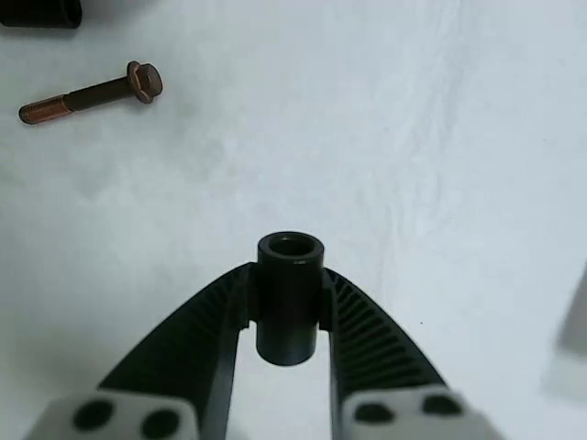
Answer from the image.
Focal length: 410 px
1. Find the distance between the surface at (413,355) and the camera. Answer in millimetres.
94 mm.
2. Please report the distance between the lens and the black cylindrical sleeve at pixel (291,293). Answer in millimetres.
124 mm.
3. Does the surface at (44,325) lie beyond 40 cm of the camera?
No.
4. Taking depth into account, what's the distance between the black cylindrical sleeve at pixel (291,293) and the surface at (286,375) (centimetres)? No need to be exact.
15 cm.
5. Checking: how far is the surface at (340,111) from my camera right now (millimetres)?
217 mm.
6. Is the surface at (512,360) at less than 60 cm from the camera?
Yes.
